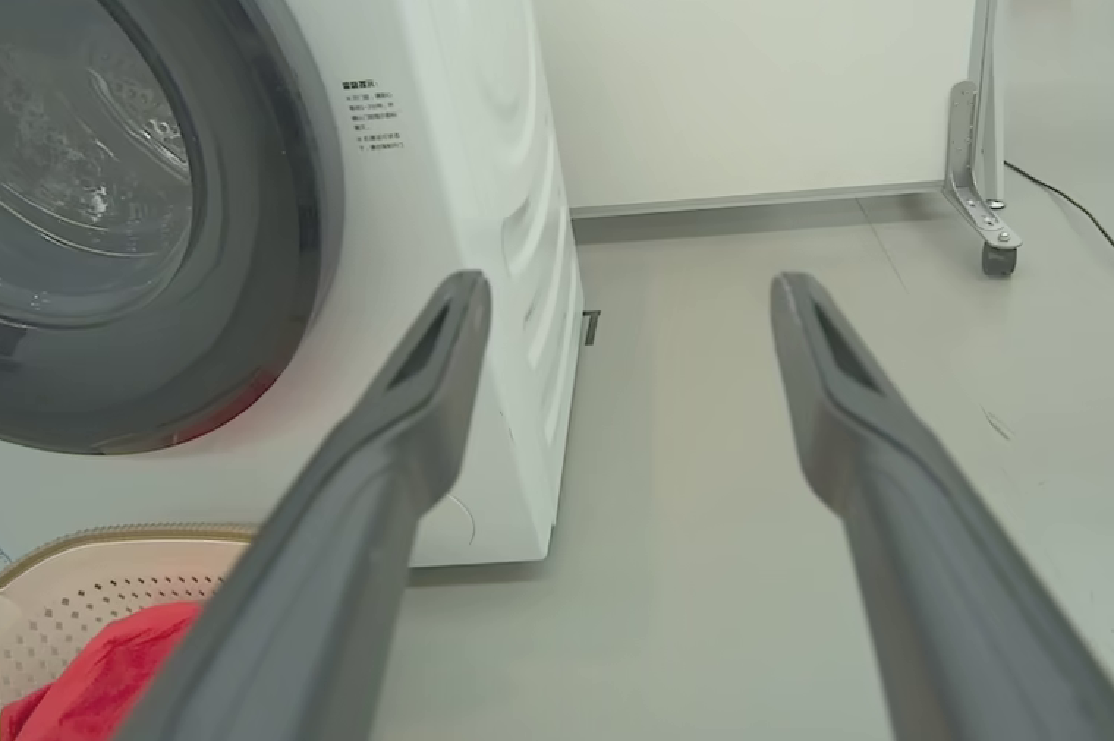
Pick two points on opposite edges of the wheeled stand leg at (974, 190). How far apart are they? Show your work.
Real span ≈ 27.7 cm
Opposite edges: (949, 98), (999, 276)
Apparent span = √((999 − 949)² + (276 − 98)²) = 185 px
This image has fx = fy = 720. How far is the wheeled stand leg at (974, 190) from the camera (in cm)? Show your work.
Depth = focal length × real span / apparent span = 720 × 27.7 / 185 = 107.8 cm
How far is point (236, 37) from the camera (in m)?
0.396
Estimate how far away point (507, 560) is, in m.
0.665
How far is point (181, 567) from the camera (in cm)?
58.8
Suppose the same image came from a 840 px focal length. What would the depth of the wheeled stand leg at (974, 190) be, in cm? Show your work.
Depth = focal length × real span / apparent span = 840 × 27.7 / 185 = 125.8 cm
